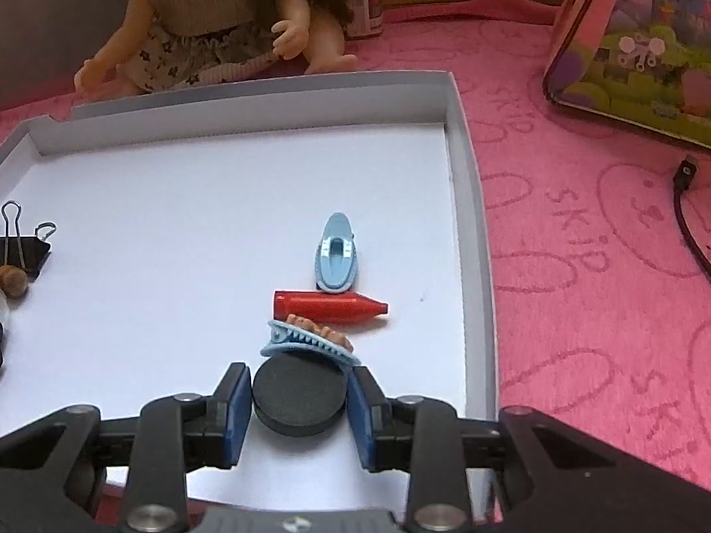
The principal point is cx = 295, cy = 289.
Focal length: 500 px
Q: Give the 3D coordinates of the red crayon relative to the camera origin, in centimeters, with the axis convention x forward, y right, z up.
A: (19.0, 1.3, -2.0)
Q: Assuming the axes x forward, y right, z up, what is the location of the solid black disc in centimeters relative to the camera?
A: (16.8, 0.1, -4.9)
